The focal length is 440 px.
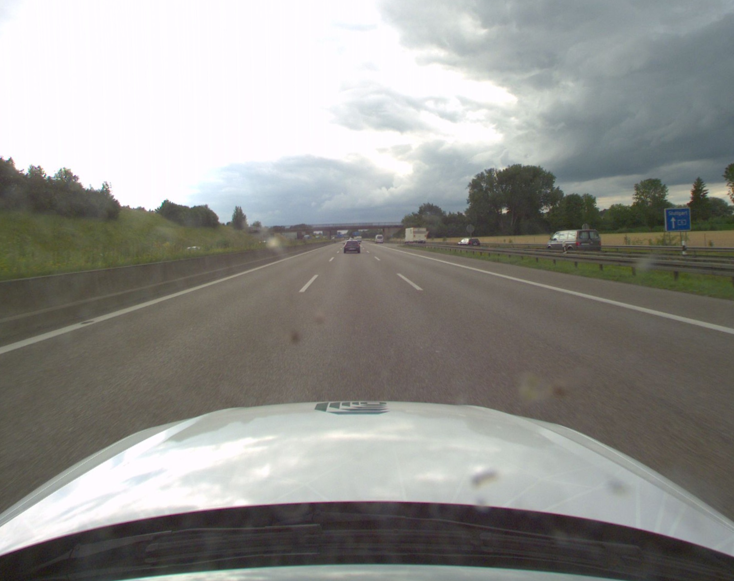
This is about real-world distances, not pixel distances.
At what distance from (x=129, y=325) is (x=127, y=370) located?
10.4 ft

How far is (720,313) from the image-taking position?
886cm

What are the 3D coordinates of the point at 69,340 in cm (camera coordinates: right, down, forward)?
(-484, 78, 702)

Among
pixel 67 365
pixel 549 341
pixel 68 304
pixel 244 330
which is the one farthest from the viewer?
pixel 68 304

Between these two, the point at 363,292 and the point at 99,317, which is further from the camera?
the point at 363,292

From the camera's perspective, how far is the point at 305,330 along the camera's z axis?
7.42m

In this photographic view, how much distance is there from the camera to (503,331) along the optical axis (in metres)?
7.38

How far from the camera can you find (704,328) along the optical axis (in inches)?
296

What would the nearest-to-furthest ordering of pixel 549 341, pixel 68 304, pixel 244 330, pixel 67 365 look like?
pixel 67 365, pixel 549 341, pixel 244 330, pixel 68 304

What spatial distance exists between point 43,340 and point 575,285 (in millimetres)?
13598

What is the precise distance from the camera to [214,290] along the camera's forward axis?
13822mm

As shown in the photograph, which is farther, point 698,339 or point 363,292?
point 363,292

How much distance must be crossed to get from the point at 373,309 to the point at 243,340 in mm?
3461

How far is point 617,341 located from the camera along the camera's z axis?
21.3 ft

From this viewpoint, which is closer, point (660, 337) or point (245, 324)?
point (660, 337)

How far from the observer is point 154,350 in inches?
249

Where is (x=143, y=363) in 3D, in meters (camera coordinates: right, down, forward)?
(-2.85, 0.90, 5.59)

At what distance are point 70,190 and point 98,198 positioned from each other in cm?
785

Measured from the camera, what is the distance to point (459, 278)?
54.8 ft

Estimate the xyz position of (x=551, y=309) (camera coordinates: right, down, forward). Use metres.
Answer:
(3.83, 0.35, 9.50)

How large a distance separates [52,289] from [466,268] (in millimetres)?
17417

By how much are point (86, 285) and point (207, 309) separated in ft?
8.65

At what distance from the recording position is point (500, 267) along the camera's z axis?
22.7 metres
